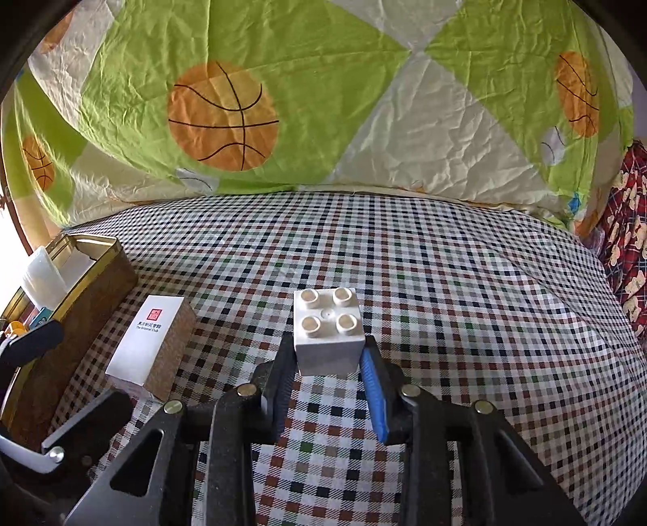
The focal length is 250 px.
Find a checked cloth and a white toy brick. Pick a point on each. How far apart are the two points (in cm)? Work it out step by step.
Checked cloth: pixel (497, 307), depth: about 18.0 cm
White toy brick: pixel (328, 331), depth: about 10.5 cm
Offset in the image plane: about 14.9 cm
Depth offset = 18.0 - 10.5 = 7.5 cm
Straight-line distance = sqrt(offset in the image plane^2 + depth offset^2) = sqrt(14.9^2 + 7.5^2) = 16.7 cm
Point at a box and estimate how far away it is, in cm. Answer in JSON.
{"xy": [142, 367], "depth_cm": 11.4}
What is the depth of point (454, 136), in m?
0.247
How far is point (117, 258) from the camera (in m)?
0.175
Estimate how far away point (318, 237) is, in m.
0.256
